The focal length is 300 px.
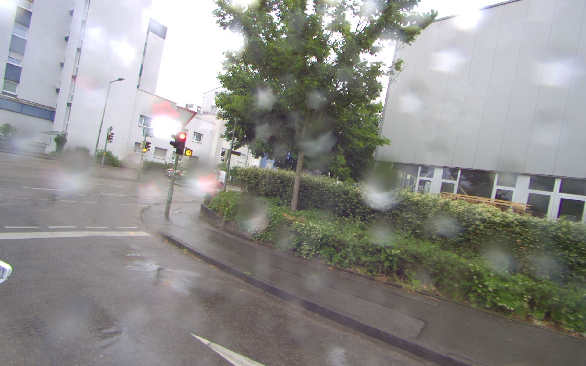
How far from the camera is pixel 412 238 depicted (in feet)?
21.9

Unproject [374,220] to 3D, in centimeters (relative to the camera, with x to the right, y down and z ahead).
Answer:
(208, 72, 781)

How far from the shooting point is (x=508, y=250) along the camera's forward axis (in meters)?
5.60

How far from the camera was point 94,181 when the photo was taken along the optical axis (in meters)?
18.9

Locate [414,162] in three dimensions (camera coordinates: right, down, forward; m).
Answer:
(6.70, -1.55, 16.74)

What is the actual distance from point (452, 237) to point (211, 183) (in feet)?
93.7

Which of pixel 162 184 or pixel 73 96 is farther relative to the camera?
pixel 73 96

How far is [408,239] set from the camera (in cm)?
667

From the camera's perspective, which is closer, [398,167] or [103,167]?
[398,167]

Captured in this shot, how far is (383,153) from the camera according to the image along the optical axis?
18291 mm

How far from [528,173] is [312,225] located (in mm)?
11542

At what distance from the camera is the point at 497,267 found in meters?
5.47

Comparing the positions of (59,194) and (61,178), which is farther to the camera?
(61,178)

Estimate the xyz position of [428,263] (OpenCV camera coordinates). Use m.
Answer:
(2.52, 1.32, 5.68)

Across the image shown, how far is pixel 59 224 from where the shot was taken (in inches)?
278

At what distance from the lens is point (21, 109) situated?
30.9 metres

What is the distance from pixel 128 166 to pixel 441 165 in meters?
31.2

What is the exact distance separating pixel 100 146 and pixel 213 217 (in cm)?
2961

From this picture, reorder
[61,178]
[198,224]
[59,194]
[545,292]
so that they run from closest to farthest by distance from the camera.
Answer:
1. [545,292]
2. [198,224]
3. [59,194]
4. [61,178]

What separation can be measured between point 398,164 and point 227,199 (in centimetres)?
1113

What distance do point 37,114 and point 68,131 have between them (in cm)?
536

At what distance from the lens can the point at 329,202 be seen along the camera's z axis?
9.07 meters

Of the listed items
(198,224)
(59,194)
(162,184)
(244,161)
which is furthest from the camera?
(244,161)
